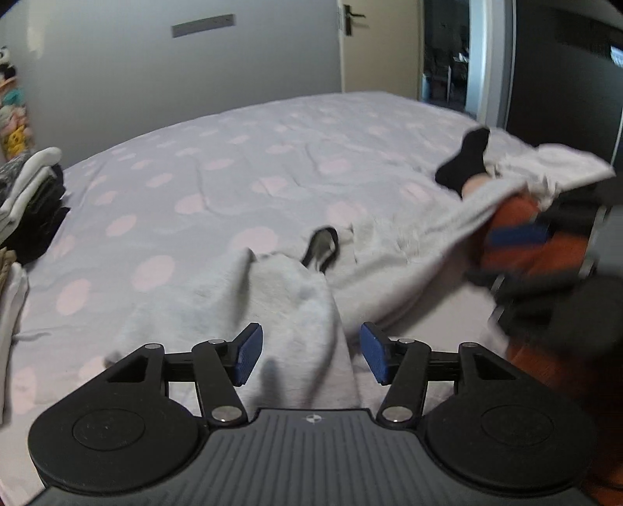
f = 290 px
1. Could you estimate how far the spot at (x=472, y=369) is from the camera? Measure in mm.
74 millimetres, roughly.
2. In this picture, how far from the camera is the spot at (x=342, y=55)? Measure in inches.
Maybe 66.2 inches.
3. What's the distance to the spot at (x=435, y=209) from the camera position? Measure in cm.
I'd estimate 43.6 centimetres.
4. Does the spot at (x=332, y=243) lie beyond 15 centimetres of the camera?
yes
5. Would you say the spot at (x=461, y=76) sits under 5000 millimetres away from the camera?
yes
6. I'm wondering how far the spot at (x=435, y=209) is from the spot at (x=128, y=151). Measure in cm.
Roughly 99.9 centimetres in a straight line.
